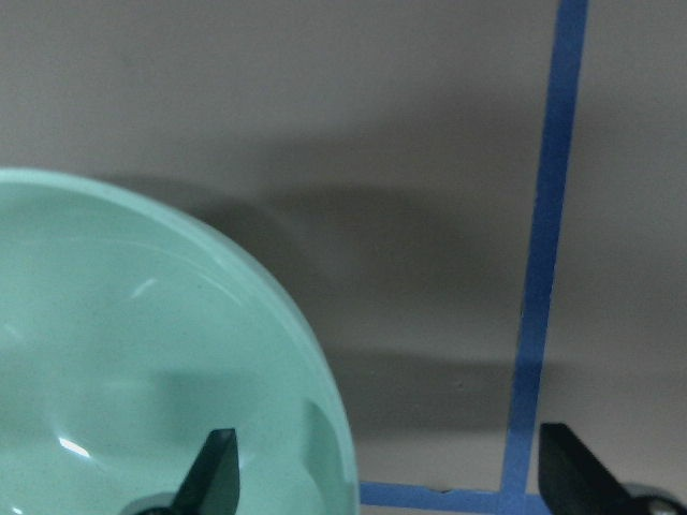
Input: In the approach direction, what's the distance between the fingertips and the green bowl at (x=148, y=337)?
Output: 13 mm.
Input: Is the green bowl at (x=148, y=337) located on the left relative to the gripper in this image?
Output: Yes.
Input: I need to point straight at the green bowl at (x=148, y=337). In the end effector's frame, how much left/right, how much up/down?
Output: Left: 80 mm, up: 29 mm.
